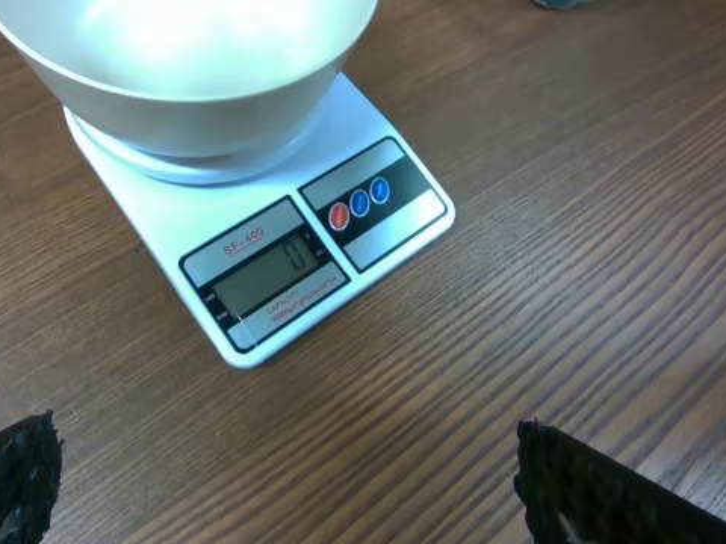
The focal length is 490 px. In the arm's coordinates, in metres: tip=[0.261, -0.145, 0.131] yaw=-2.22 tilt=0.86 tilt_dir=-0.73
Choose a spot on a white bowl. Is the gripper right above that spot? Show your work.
White bowl: at (195, 76)
Spot straight below the gripper: (267, 464)
Offset right in the picture ≈ -0.045 m
Offset up in the picture ≈ 0.190 m
Picture right, in the arm's axes = (cos(yaw), sin(yaw)) = (cos(-2.22), sin(-2.22)) = (-0.605, -0.797)
Picture up, in the arm's axes = (-sin(yaw), cos(yaw)) = (0.797, -0.605)
Move = offset right * picture right + offset up * picture up = -0.045 * (-0.605, -0.797) + 0.190 * (0.797, -0.605) = (0.179, -0.079) m
New position = tip + move = (0.261, -0.145) + (0.179, -0.079) = (0.440, -0.224) m
Length of the move = sqrt(0.179^2 + (-0.079)^2) = 0.196 m
Lined up (within 0.02 m)? 0.196 >= 0.02, so no
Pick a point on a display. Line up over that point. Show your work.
Display: at (286, 262)
Spot straight below the gripper: (267, 464)
Offset right in the picture ≈ 0.006 m
Offset up in the picture ≈ 0.095 m
Picture right, in the arm's axes = (cos(yaw), sin(yaw)) = (cos(-2.22), sin(-2.22)) = (-0.605, -0.797)
Picture up, in the arm's axes = (-sin(yaw), cos(yaw)) = (0.797, -0.605)
Move = offset right * picture right + offset up * picture up = 0.006 * (-0.605, -0.797) + 0.095 * (0.797, -0.605) = (0.072, -0.062) m
New position = tip + move = (0.261, -0.145) + (0.072, -0.062) = (0.333, -0.207) m
Length of the move = sqrt(0.072^2 + (-0.062)^2) = 0.095 m
Already lined up (within 0.02 m)? 0.095 >= 0.02, so no
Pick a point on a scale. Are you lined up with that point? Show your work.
Scale: at (330, 204)
Spot straight below the gripper: (267, 464)
Offset right in the picture ≈ 0.028 m
Offset up in the picture ≈ 0.128 m
Picture right, in the arm's axes = (cos(yaw), sin(yaw)) = (cos(-2.22), sin(-2.22)) = (-0.605, -0.797)
Picture up, in the arm's axes = (-sin(yaw), cos(yaw)) = (0.797, -0.605)
Move = offset right * picture right + offset up * picture up = 0.028 * (-0.605, -0.797) + 0.128 * (0.797, -0.605) = (0.085, -0.100) m
New position = tip + move = (0.261, -0.145) + (0.085, -0.100) = (0.346, -0.245) m
Length of the move = sqrt(0.085^2 + (-0.100)^2) = 0.131 m
Lined up (within 0.02 m)? 0.131 >= 0.02, so no
